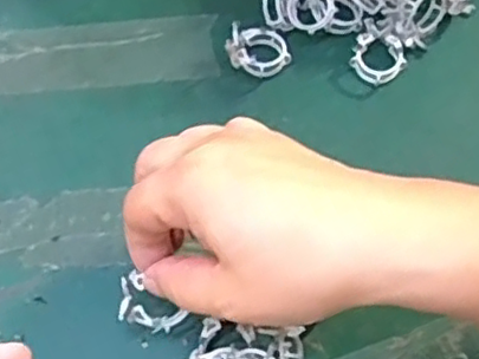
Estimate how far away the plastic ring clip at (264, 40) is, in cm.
39.9
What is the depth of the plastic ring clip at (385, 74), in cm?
39.4
